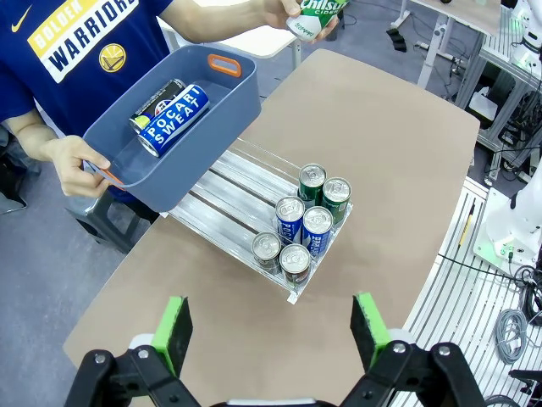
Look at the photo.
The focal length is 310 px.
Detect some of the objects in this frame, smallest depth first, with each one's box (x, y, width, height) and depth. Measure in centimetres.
- blue soda can: [138, 84, 71, 73], 45.5 cm
- blue soda can: [302, 206, 31, 52], 51.4 cm
- blue soda can: [275, 197, 30, 48], 52.7 cm
- silver metal rack: [393, 178, 149, 228], 66.9 cm
- silver metal rack: [169, 139, 183, 165], 70.0 cm
- silver metal rack: [456, 6, 86, 177], 111.1 cm
- gray stool: [66, 191, 75, 63], 128.5 cm

